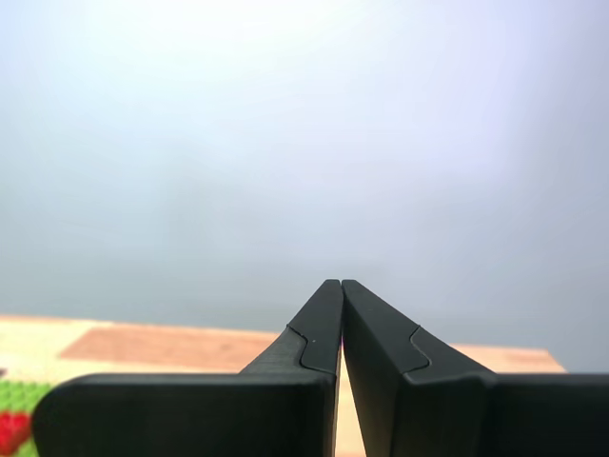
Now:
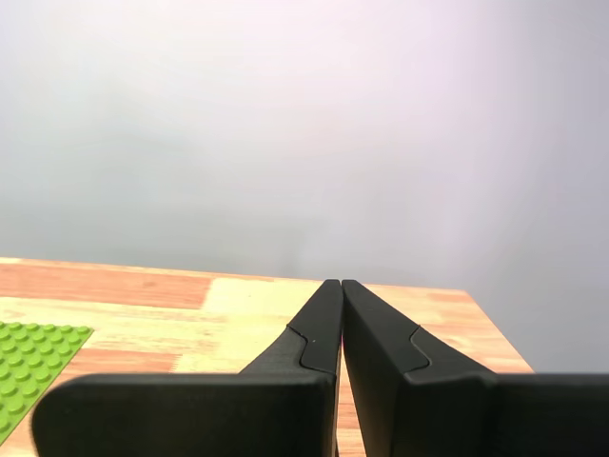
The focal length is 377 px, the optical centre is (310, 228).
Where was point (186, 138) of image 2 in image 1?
[251, 196]
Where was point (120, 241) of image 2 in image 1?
[191, 294]
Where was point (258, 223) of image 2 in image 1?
[320, 273]
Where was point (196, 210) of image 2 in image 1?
[260, 263]
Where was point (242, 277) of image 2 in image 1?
hidden
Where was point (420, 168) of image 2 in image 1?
[482, 212]
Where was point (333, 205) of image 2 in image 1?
[394, 253]
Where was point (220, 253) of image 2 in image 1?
[284, 304]
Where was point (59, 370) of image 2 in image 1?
hidden
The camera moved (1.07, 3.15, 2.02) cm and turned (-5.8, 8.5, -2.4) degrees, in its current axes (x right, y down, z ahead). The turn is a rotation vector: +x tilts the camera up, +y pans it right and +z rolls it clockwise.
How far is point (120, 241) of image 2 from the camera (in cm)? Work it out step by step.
Same point in image 1: (191, 294)
Lens distortion: small
With the camera's turn undone = (191, 294) rotated by (5.8, -8.5, 2.4) degrees = (126, 252)
Parallax in y = 252 - 241 = 11 px
Pixels from centre = 252 - 228 = 24 px
Depth = (focal length * move down - pixels from centre * move ahead) / parallax = (377 * 3.15 - 24 * 2.02) / 11 = (1187.55 - 48.48) / 11 = 1139.07 / 11 = 103.6 cm
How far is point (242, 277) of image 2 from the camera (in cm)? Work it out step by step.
Same point in image 1: hidden, so can't triangulate
Depth by eye: about 51.7 cm
